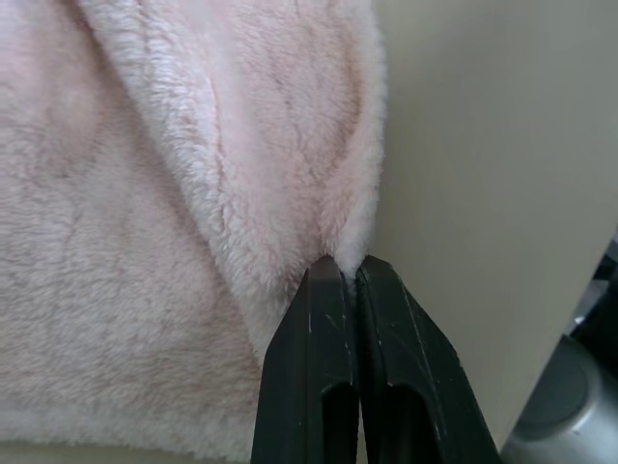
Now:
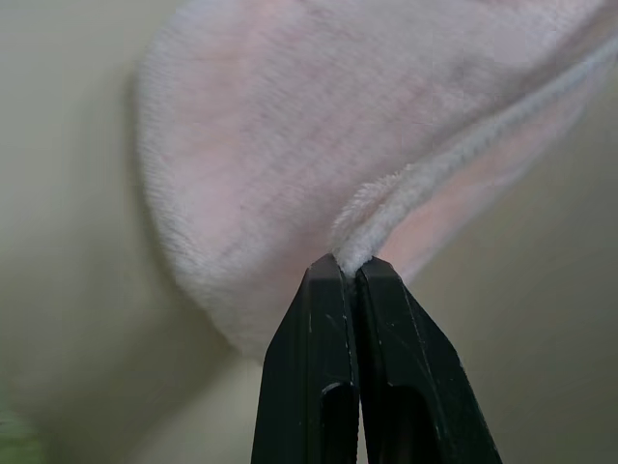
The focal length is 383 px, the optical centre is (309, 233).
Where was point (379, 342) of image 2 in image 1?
on the gripper
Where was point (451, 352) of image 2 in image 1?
on the gripper
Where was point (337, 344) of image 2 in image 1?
on the gripper
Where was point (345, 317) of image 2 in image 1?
on the gripper
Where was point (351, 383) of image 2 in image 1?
on the gripper
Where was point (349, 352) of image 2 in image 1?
on the gripper
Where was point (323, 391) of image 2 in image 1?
on the gripper
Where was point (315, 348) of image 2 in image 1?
on the gripper
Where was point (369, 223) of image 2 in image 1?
moved
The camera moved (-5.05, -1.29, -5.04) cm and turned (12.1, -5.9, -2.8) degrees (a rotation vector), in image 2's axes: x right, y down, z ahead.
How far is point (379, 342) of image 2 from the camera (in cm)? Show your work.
Same point in image 1: it moves with the camera, so can't triangulate
Depth by eye ≈ 6.4 cm
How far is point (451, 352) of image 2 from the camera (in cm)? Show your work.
Same point in image 1: it moves with the camera, so can't triangulate
Depth by eye ≈ 6.4 cm
